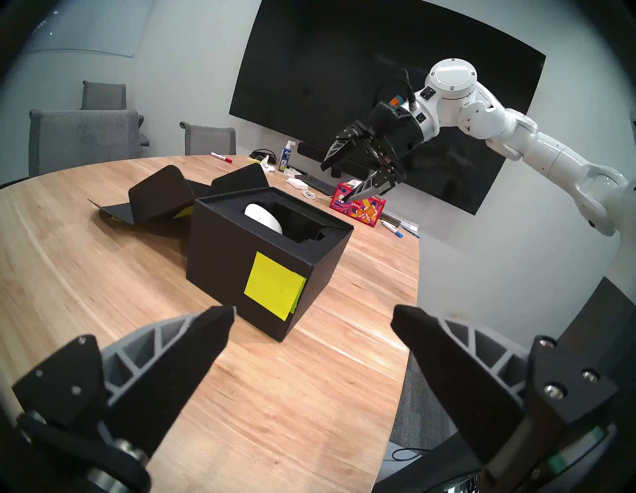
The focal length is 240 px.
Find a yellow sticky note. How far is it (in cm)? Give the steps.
Location: (273, 291)
Opposite edges: (249, 274), (297, 300)
Apparent span = √((297 - 249)² + (300 - 274)²) = 55 px
Actual span ≈ 8.3 cm
Distance from the camera = focal length · actual span / apparent span = 240 · 8.3 / 55 = 36.2 cm
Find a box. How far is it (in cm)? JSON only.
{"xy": [236, 262], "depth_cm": 36.5}
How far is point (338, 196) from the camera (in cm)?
109.4
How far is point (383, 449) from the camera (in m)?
0.273
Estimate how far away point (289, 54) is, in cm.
131.1
